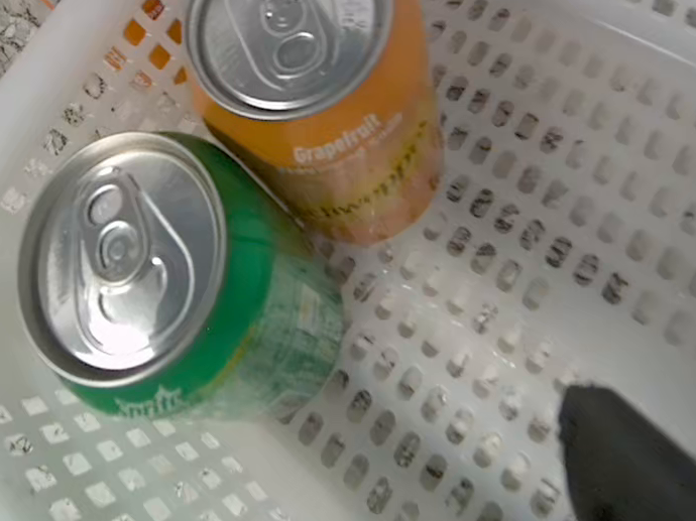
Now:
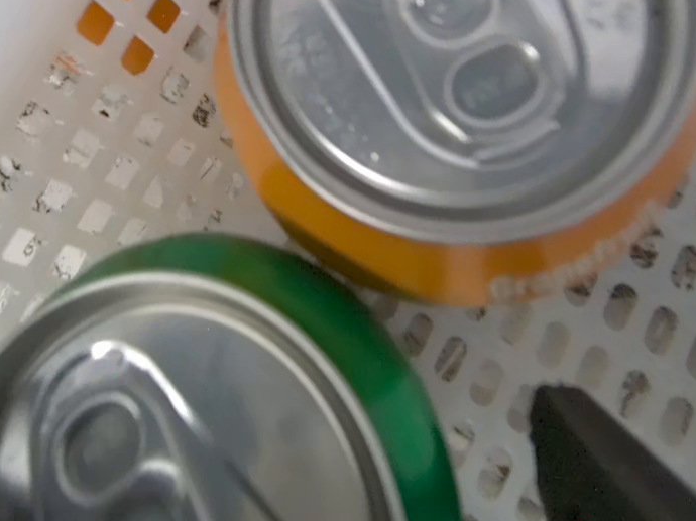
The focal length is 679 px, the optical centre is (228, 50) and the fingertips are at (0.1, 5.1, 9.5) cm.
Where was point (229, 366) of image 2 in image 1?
[164, 177]
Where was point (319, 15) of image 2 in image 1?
[226, 20]
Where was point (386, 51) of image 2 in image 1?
[253, 38]
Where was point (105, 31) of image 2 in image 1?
[140, 38]
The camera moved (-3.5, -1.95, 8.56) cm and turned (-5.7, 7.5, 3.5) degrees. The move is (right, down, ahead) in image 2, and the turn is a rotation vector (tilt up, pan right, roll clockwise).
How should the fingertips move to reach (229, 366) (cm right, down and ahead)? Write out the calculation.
In image 1: (164, 177)
Lens distortion: small
With the camera's turn undone = (164, 177) rotated by (5.7, -7.5, -3.5) degrees = (80, 116)
Disparity in y = 116 - 366 = -250 px
Pixels from centre = 116 - 50 = 66 px
Depth = (focal length · move down - pixels from centre · move ahead) / disparity = (679 · (-1.95) - 66 · 8.56) / (-250) = (-1324.05 - 564.96) / (-250) = -1889.01 / (-250) = 7.6 cm
Right of the camera ≈ 0.0 cm
Down from the camera ≈ 3.3 cm
Offset = (right, down, depth) - fingertips = (0.0, 3.3, 7.6) - (0.1, 5.1, 9.5) = (-0.1, -1.8, -1.9) cm
Between the fingers? no
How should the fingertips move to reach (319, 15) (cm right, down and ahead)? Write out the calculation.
In image 1: (226, 20)
Lens distortion: small
With the camera's turn undone = (226, 20) rotated by (5.7, -7.5, -3.5) degrees = (132, -46)
Disparity in x = 132 - 319 = -187 px
Pixels from centre = 132 - 228 = -96 px
Depth = (focal length · move right - pixels from centre · move ahead) / disparity = (679 · (-3.5) - (-96) · 8.56) / (-187) = (-2376.5 - (-821.76)) / (-187) = -1554.74 / (-187) = 8.3 cm
Right of the camera = (x - centre x) · depth / focal length = (319 - 228) · 8.3 / 679 = 1.1 cm
Down from the camera = (y - centre y) · depth / focal length = (15 - 50) · 8.3 / 679 = -0.4 cm
Offset = (right, down, depth) - fingertips = (1.1, -0.4, 8.3) - (0.1, 5.1, 9.5) = (1.0, -5.5, -1.2) cm
Between the fingers? no
